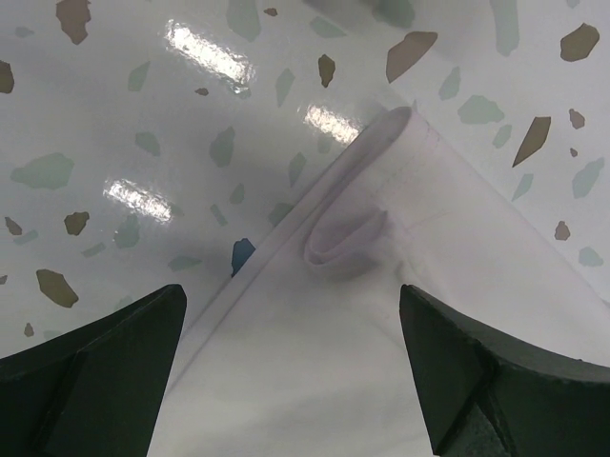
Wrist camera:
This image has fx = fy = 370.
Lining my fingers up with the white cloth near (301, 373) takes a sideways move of 3 mm right.
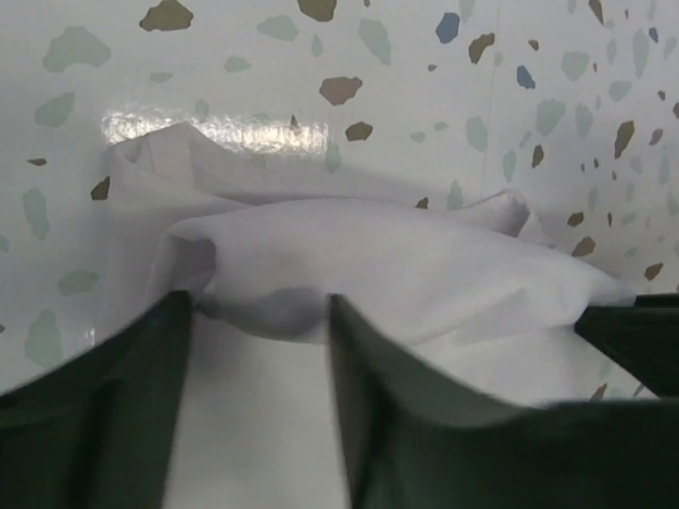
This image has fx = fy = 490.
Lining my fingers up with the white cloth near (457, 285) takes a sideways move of 83 mm right.
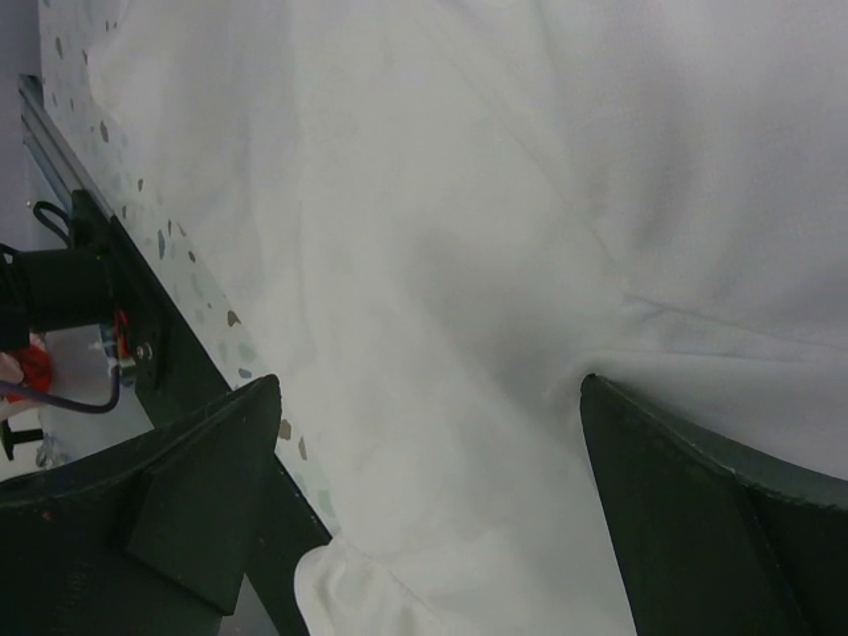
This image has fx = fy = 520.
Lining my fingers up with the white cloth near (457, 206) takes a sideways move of 9 mm right.
